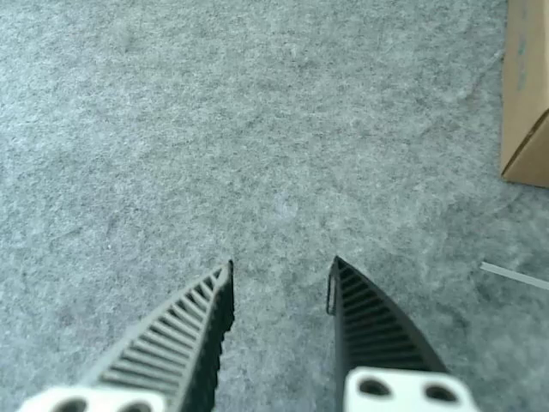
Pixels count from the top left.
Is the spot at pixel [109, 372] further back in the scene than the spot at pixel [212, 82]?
no

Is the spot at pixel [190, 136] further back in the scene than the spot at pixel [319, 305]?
yes

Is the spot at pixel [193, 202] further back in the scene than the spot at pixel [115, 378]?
yes

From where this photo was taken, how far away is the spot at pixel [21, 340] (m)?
0.188

